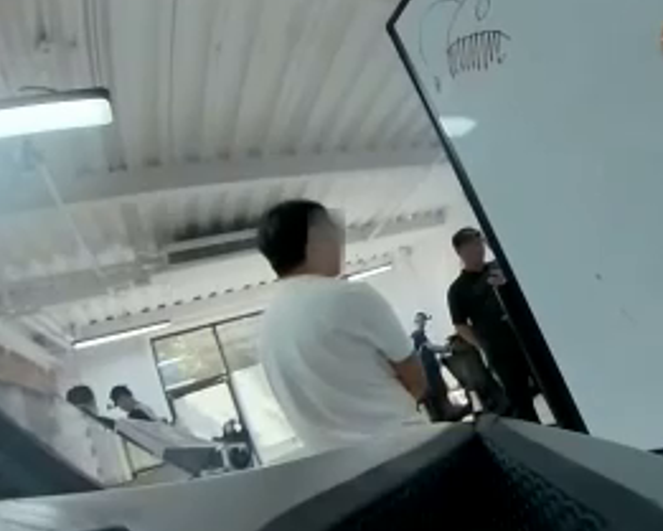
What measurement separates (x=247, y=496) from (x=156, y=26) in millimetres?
2408

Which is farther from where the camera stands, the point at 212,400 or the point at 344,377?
the point at 212,400

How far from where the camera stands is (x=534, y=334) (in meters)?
0.538

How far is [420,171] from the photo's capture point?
4.131m

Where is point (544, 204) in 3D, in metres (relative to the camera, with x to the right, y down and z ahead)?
(0.297, -0.085, 0.479)

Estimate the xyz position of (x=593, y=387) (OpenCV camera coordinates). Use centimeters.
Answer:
(36.5, 19.4, 46.3)

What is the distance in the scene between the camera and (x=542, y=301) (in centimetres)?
51.8

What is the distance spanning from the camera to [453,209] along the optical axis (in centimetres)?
474.9

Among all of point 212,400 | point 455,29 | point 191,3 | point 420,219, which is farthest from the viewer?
point 212,400

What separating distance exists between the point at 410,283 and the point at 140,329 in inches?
157.14

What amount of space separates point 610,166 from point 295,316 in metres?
0.879

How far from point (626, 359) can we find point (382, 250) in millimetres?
5010

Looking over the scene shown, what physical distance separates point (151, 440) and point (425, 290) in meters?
5.254

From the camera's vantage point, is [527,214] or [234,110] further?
[234,110]

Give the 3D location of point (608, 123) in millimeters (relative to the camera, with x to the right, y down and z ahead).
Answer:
(329, -176, 362)

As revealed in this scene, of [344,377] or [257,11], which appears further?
[257,11]

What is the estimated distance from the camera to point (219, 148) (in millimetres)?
3112

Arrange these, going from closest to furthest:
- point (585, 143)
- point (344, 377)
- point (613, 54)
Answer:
point (613, 54) < point (585, 143) < point (344, 377)

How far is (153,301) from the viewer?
5637mm

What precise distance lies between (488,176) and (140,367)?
21.284 feet

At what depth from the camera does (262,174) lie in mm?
3393

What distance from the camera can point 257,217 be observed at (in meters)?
4.434

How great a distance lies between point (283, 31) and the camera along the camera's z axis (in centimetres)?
213.9
